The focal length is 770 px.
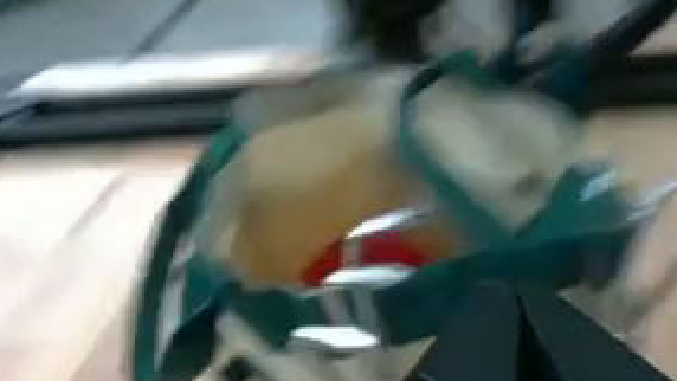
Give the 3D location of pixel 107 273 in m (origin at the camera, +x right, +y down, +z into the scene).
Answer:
(-0.147, 0.053, 0.523)

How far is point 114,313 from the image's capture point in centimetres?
48.9

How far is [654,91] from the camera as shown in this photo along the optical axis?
0.525 m

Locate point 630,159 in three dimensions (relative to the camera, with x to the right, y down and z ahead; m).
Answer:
(0.194, -0.021, 0.488)

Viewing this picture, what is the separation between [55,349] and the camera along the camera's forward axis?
476mm

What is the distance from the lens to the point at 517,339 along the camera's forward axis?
8.4 cm

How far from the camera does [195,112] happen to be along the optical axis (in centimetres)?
64.9

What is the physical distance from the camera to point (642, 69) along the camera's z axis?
21.33 inches

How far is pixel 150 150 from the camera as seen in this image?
660 millimetres

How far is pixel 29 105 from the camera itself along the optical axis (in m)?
0.707

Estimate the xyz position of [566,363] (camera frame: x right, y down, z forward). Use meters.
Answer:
(0.023, 0.018, 0.076)

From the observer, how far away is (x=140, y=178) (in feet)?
2.043
